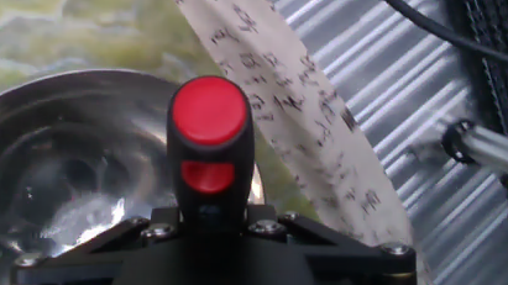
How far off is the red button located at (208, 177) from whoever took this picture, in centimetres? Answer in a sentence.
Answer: The estimated depth of the red button located at (208, 177) from the camera is 13.4 cm.
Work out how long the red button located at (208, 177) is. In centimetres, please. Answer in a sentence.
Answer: Judging from the image, the red button located at (208, 177) is about 1.2 cm long.
